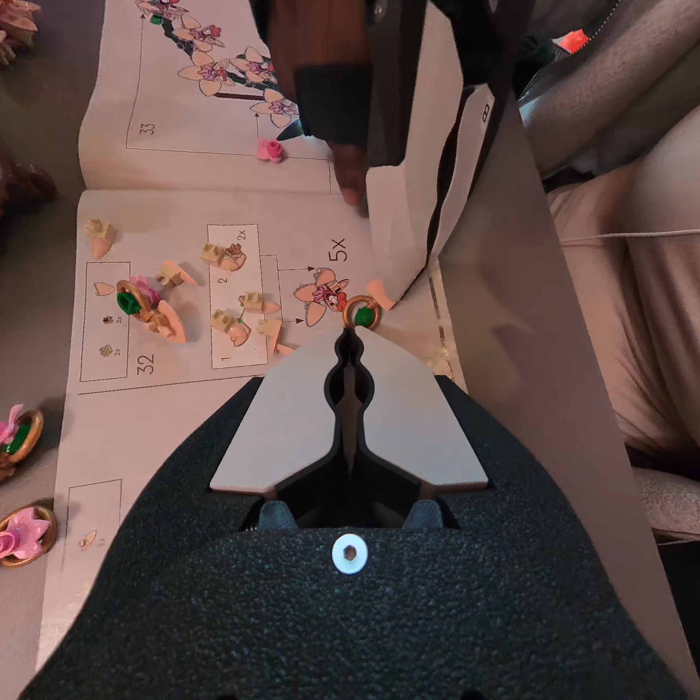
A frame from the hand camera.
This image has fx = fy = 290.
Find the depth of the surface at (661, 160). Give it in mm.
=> 188 millimeters
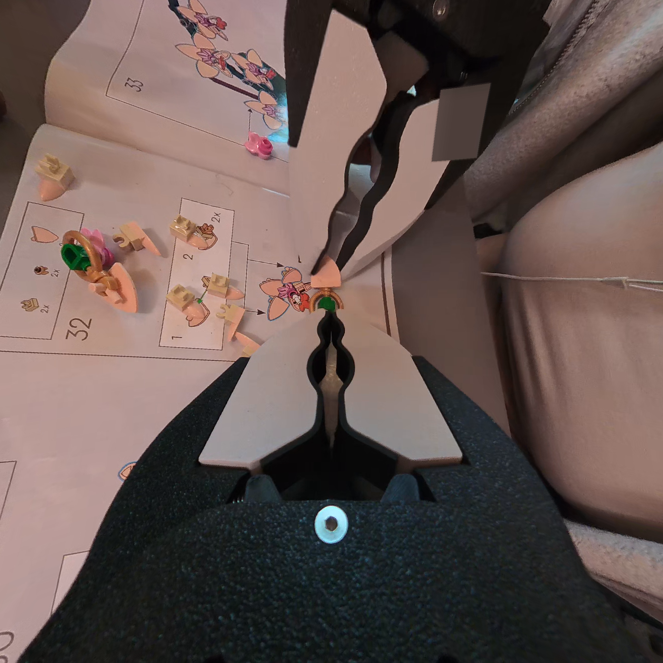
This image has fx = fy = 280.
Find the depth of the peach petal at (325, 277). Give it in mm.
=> 150 millimeters
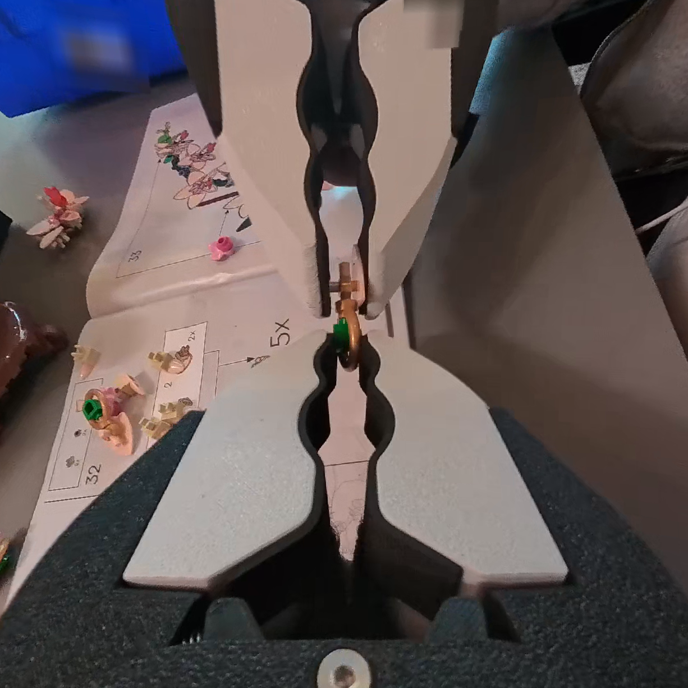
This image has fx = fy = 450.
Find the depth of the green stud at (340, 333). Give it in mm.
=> 129 millimeters
